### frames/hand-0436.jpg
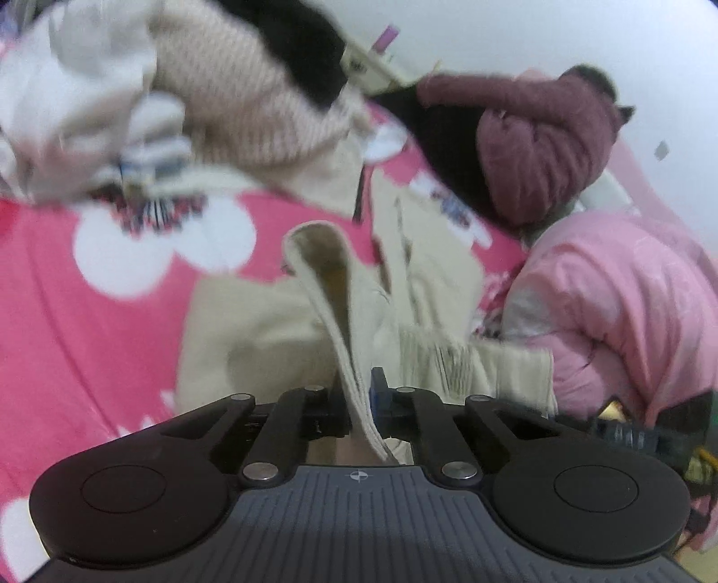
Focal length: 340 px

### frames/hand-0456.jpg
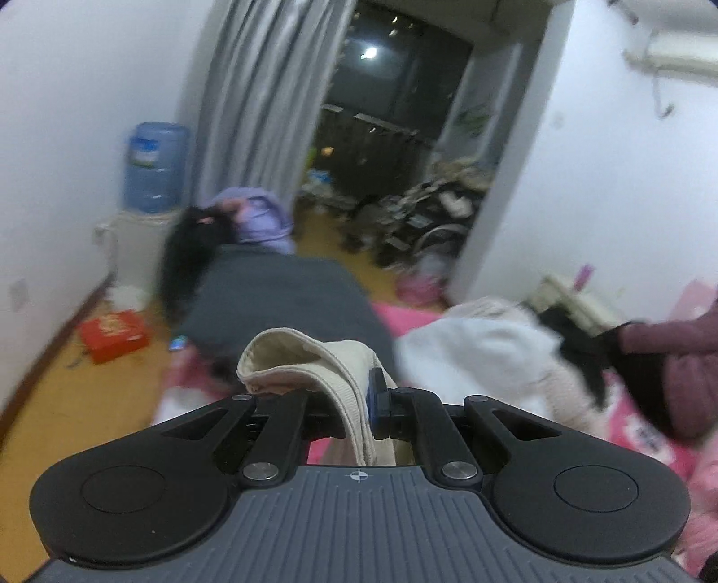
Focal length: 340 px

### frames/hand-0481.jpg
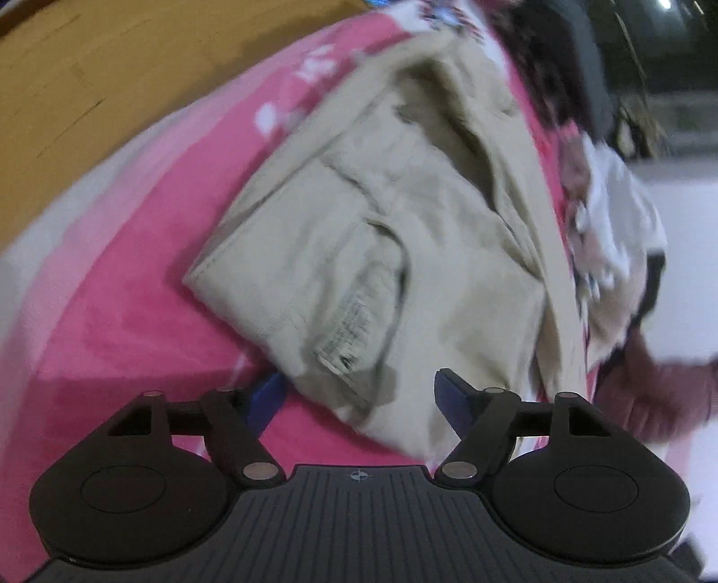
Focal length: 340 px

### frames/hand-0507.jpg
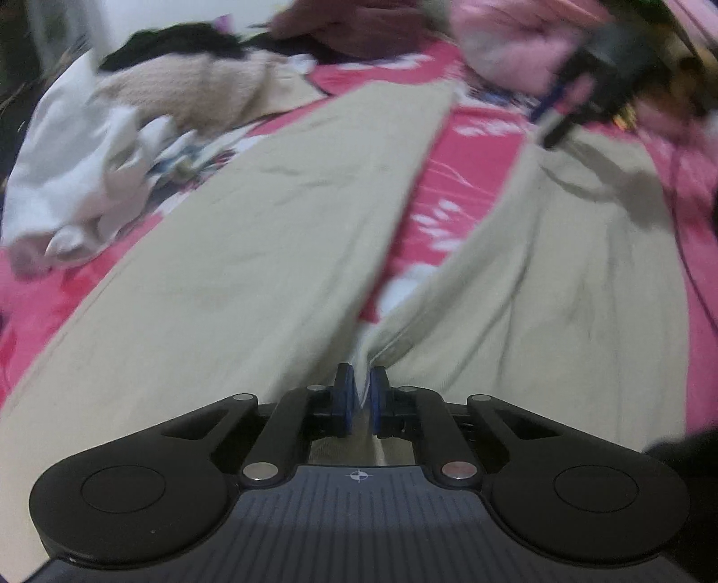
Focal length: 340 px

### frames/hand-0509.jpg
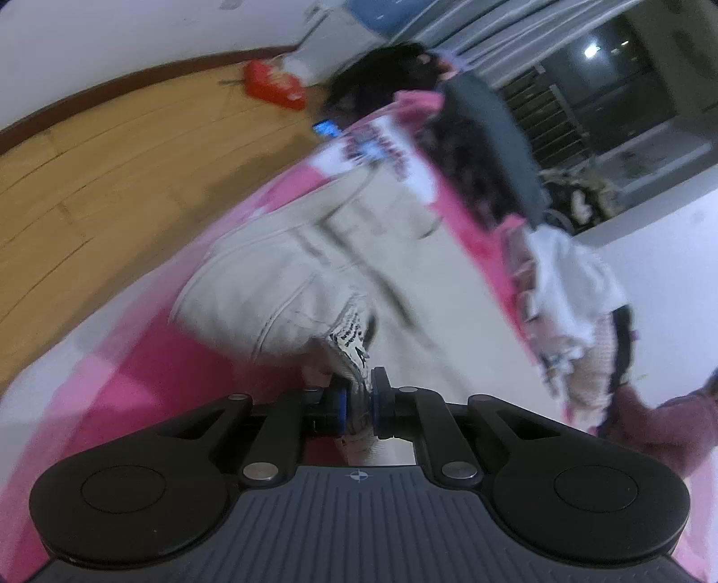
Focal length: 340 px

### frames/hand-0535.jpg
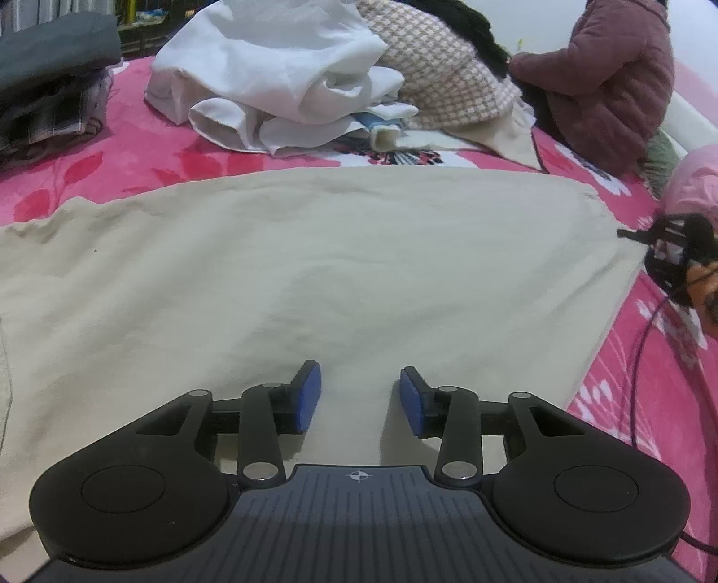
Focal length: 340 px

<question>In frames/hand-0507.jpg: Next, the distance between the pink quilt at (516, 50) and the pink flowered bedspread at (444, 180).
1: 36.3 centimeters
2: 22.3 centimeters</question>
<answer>1</answer>
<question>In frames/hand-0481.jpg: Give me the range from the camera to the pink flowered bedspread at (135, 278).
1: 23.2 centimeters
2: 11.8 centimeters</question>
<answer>2</answer>
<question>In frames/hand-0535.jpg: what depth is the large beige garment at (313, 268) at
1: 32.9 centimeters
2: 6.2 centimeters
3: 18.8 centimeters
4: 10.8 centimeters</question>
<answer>3</answer>
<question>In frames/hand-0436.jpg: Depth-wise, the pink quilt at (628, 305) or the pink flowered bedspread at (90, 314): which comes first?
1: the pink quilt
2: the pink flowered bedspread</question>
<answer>2</answer>
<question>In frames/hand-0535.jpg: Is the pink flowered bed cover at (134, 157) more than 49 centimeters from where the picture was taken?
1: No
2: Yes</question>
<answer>1</answer>
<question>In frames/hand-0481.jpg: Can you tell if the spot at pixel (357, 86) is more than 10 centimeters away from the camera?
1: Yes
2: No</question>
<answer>1</answer>
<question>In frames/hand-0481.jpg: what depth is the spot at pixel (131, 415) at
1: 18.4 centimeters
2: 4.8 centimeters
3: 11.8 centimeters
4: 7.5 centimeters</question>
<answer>4</answer>
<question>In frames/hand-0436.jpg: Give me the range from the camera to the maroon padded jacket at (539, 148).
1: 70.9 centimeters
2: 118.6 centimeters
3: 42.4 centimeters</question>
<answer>1</answer>
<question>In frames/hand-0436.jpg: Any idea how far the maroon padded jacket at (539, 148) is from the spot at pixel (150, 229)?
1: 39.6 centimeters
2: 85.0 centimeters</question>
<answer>2</answer>
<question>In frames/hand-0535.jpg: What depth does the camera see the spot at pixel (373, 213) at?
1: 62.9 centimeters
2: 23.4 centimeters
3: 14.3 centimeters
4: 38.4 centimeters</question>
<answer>2</answer>
